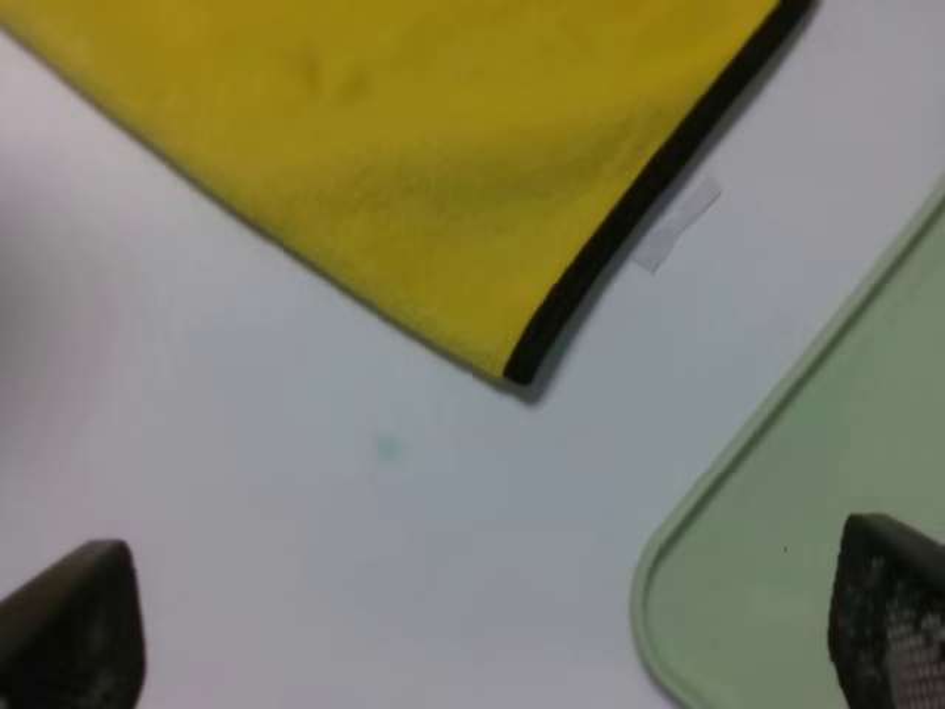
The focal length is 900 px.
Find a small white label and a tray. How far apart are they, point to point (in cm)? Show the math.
Small white label: at (675, 225), depth ≈ 31.5 cm
Tray: at (796, 578), depth ≈ 31.3 cm
Gap in the image plane ≈ 12.9 cm
Depth gap = 31.5 - 31.3 = 0.2 cm
Total distance = sqrt(gap in the image plane^2 + depth gap^2) = sqrt(12.9^2 + 0.2^2) = 12.9 cm
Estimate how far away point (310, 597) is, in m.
0.294
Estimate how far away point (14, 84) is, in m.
0.289
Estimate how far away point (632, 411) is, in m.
0.310
